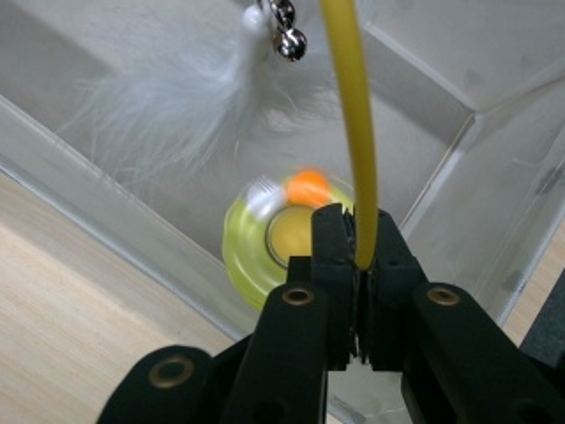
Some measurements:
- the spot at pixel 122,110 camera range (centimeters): 37
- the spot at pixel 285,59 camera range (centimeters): 36
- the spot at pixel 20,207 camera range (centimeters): 36
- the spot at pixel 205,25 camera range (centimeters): 37
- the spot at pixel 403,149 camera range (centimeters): 37
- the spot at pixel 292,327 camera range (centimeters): 7
